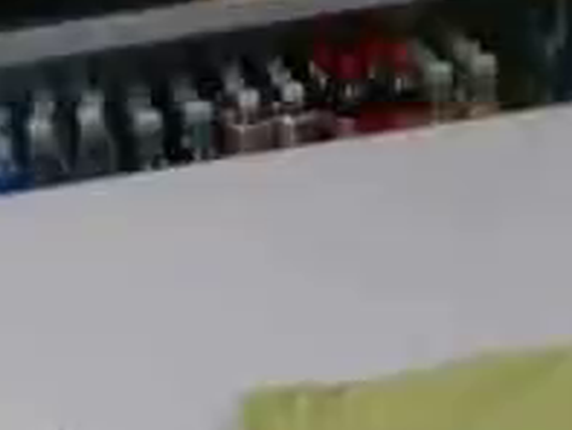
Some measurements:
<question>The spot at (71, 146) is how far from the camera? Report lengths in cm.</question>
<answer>The camera is 137.7 cm from the spot at (71, 146).</answer>
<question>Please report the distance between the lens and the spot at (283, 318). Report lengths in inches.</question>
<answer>18.2 in, roughly.</answer>
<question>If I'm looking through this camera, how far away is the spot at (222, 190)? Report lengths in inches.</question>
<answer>It's 23.7 in away.</answer>
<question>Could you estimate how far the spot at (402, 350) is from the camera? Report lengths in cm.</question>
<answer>43.1 cm from the camera.</answer>
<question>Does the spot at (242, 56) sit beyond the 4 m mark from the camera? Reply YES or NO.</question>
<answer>NO</answer>
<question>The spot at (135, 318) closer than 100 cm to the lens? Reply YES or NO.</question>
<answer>YES</answer>
